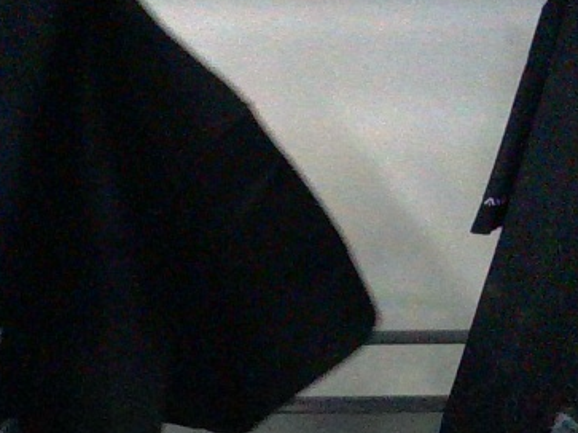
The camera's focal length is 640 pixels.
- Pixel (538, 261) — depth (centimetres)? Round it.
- 75 cm.
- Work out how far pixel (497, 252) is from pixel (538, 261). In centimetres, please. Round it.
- 5 cm.
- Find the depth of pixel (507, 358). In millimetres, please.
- 806 mm.
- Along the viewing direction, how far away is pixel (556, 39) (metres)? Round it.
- 0.69 m.
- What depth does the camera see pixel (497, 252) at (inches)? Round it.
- 31 in.
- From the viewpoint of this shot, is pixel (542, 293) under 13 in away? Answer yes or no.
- No.
